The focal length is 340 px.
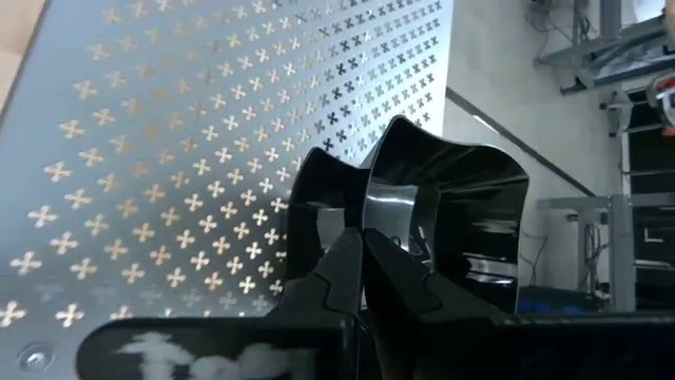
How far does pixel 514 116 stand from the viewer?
7.611ft

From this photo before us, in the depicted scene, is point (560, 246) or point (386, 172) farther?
point (560, 246)

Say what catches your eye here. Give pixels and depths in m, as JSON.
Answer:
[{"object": "wavy-rimmed black dish", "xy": [448, 228], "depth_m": 0.170}]

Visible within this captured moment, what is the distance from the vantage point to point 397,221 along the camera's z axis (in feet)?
0.555

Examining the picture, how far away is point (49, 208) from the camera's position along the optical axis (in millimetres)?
120

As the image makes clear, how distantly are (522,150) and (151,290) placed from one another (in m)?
2.634

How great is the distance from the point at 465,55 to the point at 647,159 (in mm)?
2544

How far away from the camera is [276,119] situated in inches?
6.95

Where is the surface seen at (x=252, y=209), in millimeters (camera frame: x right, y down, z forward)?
(-41, 10, 167)

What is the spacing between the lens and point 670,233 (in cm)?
193.8

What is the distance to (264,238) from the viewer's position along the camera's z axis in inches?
6.69

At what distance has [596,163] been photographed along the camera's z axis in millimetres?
3212

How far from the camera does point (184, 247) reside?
5.78 inches

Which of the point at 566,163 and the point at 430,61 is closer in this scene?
the point at 430,61

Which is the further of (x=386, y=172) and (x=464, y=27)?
(x=464, y=27)

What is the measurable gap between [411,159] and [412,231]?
0.038 meters

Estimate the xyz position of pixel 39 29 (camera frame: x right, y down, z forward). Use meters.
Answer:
(-0.106, -0.057, 0.122)

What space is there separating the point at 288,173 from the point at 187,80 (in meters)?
0.064
